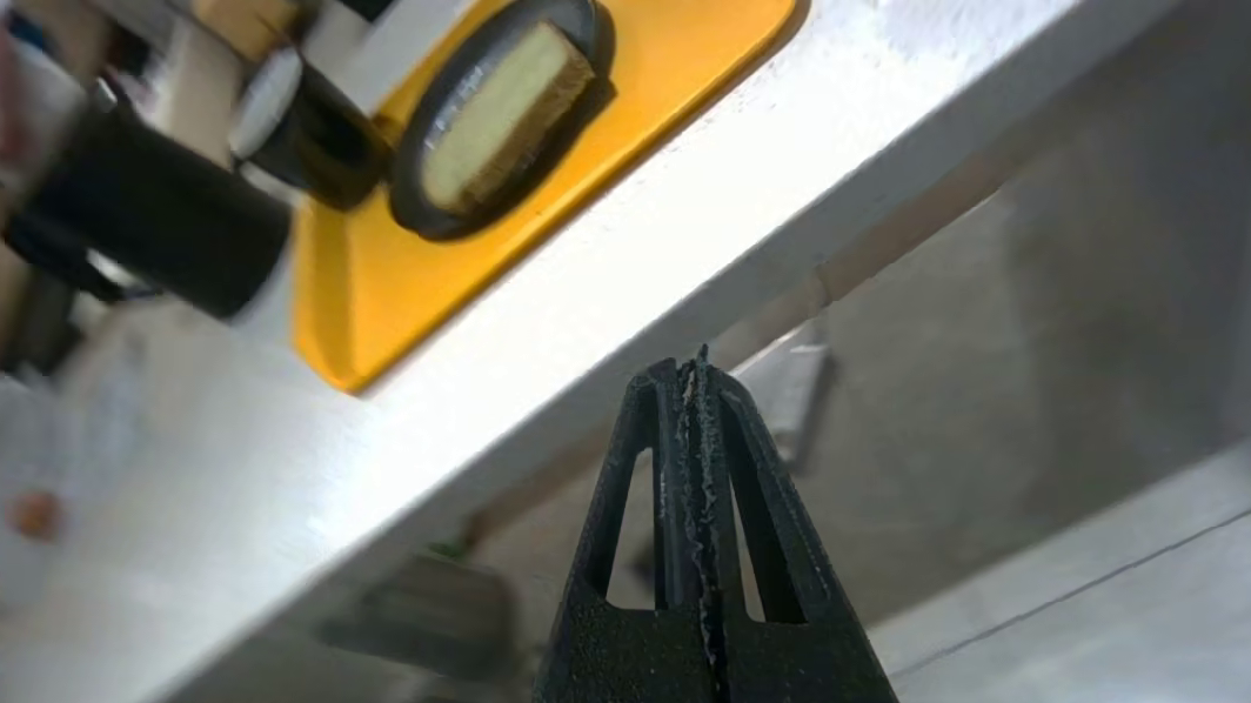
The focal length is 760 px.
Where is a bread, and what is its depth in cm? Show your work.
Position in the image: (530, 89)
Edge pixels: (434, 205), (570, 43)
Span in pixels = √((570 - 434)² + (205 - 43)²) = 212 px
Physical span ≈ 13.1 cm
Distance from the camera = focal length · physical span / span in pixels = 760 · 13.1 / 212 = 47.0 cm
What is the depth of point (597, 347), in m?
0.392
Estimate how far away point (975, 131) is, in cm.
32.8
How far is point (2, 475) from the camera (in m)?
0.981
